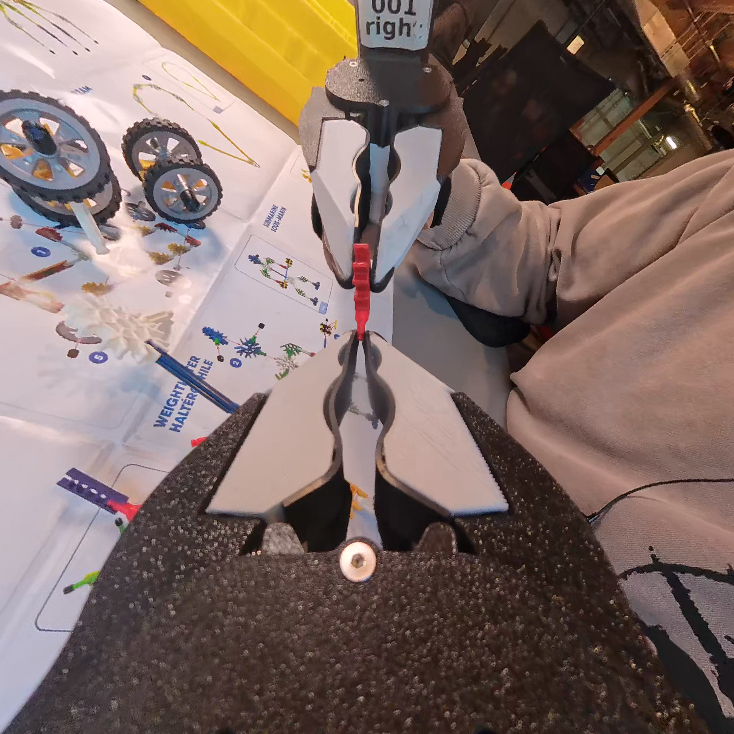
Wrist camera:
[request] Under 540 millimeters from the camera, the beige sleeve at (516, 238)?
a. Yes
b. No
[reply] a
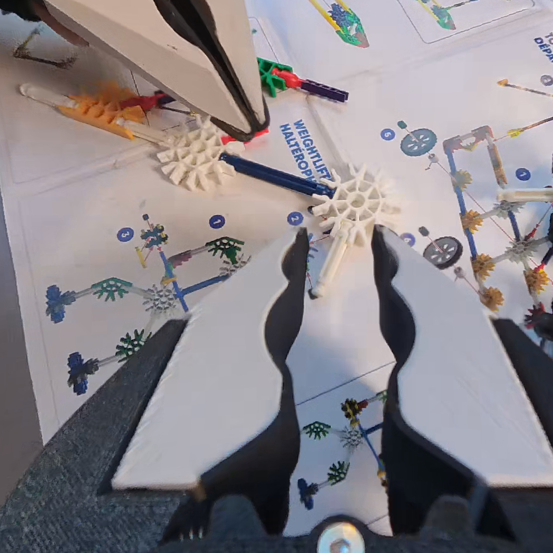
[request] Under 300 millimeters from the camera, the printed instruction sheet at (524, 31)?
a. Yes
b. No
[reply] a
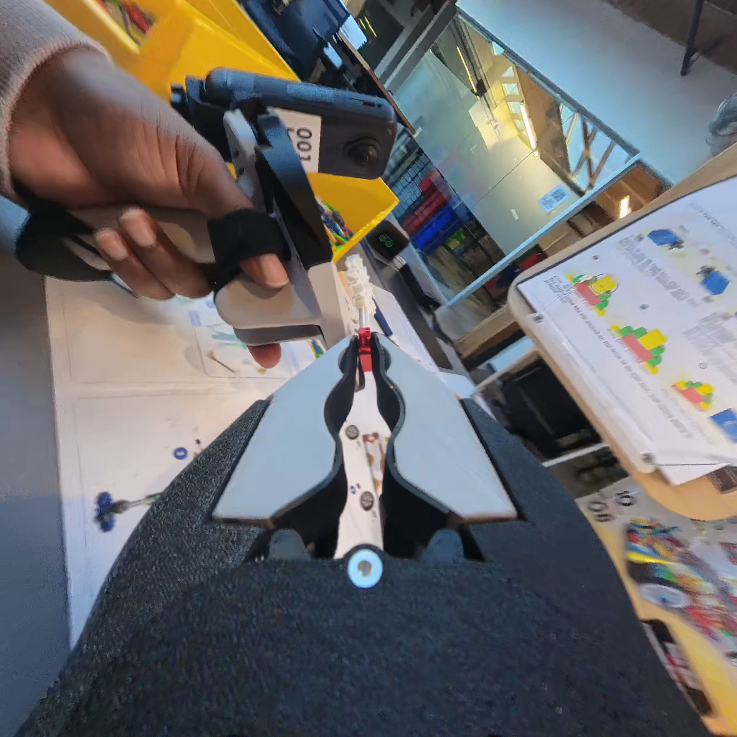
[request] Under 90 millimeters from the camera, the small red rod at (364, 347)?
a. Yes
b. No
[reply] b
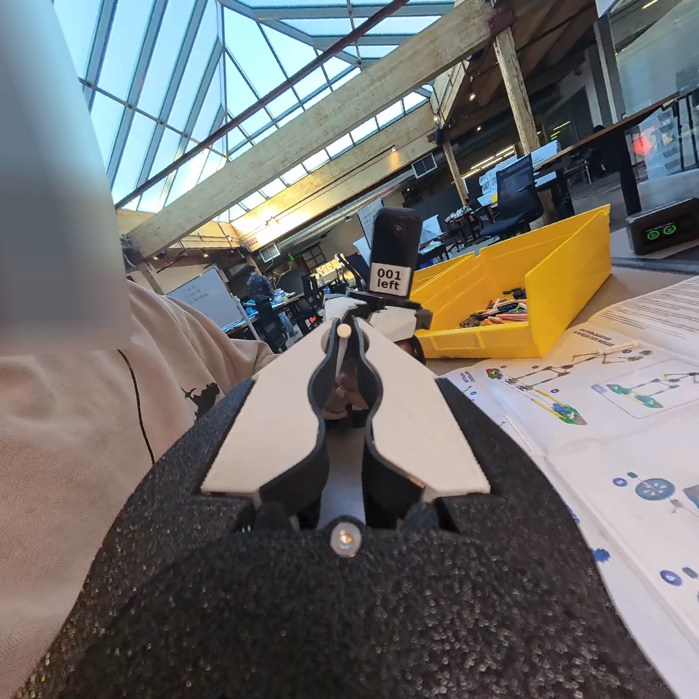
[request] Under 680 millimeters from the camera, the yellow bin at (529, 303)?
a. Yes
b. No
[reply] a
